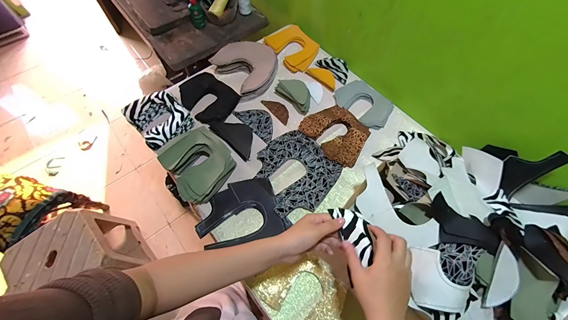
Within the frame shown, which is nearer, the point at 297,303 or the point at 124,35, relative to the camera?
the point at 297,303

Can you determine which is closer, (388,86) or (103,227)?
(388,86)

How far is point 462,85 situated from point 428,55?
9.8 centimetres

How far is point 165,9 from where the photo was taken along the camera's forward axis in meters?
0.89

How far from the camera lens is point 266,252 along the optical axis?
0.39 metres

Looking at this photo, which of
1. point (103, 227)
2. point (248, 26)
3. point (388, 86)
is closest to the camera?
point (388, 86)

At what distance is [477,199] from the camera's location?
1.663 ft

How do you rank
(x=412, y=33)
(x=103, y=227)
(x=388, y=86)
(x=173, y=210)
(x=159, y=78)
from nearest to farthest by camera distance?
(x=412, y=33)
(x=388, y=86)
(x=103, y=227)
(x=173, y=210)
(x=159, y=78)

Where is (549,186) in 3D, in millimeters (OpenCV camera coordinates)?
(547, 54, 531)

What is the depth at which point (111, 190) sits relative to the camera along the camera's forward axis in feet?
4.53

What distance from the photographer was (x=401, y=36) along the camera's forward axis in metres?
0.61

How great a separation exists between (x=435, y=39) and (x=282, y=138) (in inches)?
15.98

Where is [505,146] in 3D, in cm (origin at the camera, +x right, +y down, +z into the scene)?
(47.5, -2.9, 55.3)

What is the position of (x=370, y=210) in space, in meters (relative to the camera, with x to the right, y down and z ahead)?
(0.170, 0.099, 0.508)

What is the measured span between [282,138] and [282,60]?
30.2 cm

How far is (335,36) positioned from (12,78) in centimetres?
224.3

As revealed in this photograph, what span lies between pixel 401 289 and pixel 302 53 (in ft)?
2.29

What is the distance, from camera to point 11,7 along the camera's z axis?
5.863 feet

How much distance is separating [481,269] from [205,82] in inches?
29.74

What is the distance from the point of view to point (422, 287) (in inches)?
16.00

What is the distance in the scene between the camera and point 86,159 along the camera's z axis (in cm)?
149.3

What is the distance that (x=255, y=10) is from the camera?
0.93 m

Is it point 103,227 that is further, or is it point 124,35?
point 124,35
